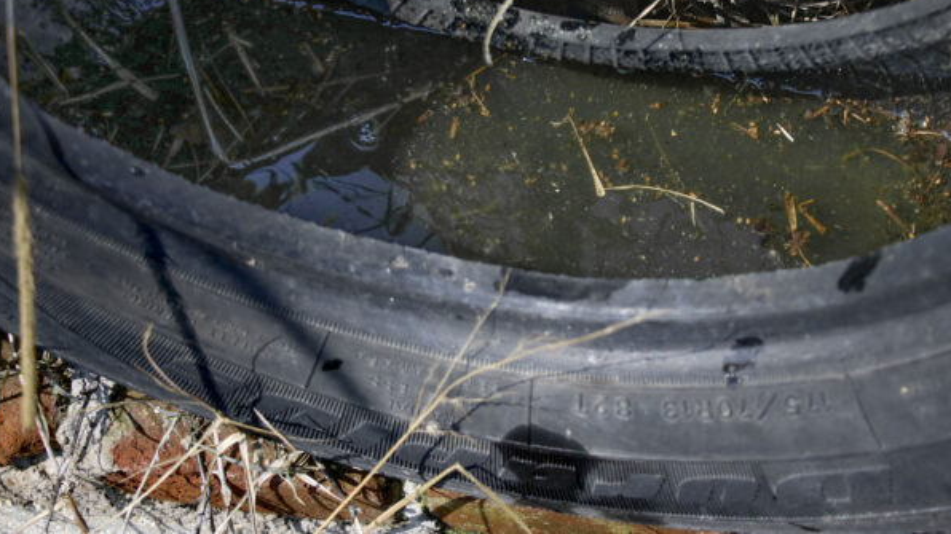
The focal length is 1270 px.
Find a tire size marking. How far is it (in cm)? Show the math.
Location: (706, 405)
Endpoints: (572, 408), (833, 405)
Size in the image = √((833 - 572)² + (408 - 405)²) = 261 px
Real size ≈ 7.7 cm
Depth = focal length × real size / size in the image = 1270 × 7.7 / 261 = 37.5 cm
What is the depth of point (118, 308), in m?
0.399
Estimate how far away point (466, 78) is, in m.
0.491
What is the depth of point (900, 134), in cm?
47.0
